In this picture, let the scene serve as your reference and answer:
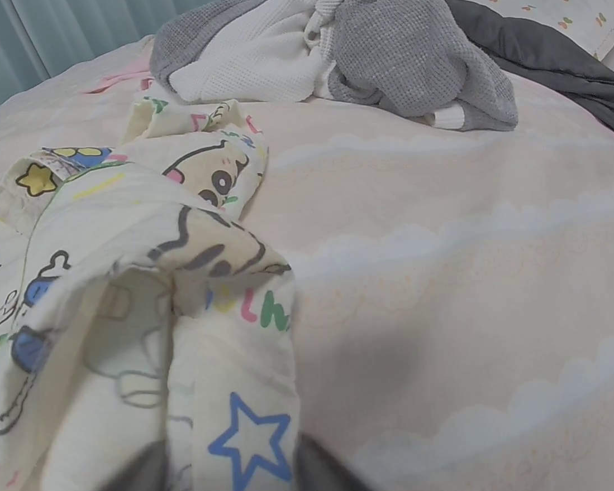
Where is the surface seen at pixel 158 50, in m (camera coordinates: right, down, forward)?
(-0.128, -0.196, 0.232)

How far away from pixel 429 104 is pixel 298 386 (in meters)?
0.20

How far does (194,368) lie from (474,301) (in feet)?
0.35

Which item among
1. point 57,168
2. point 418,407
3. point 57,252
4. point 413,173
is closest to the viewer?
point 57,252

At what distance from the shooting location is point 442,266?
0.12 metres

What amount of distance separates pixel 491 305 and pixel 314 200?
0.292 ft

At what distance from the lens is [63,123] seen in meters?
0.26

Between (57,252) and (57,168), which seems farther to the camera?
(57,168)

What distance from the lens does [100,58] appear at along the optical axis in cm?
66.1

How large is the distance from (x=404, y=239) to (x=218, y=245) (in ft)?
0.29

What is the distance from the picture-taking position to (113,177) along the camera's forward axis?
80 millimetres

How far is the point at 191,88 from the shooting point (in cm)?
21.0

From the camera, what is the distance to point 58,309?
0.05 m

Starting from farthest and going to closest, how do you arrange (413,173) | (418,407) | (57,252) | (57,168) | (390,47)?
(390,47) → (413,173) → (57,168) → (418,407) → (57,252)

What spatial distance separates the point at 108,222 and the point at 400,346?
0.324 ft

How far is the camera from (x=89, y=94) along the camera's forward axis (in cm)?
34.3

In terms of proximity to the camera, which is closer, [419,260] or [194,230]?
[194,230]

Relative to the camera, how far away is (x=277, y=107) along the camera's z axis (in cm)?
21.4

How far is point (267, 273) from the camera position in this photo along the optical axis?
0.09 m

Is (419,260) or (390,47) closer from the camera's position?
(419,260)

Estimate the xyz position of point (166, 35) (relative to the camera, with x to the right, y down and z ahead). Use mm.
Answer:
(-116, -204, 223)

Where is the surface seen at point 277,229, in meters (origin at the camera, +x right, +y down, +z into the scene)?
(-0.013, -0.007, 0.130)
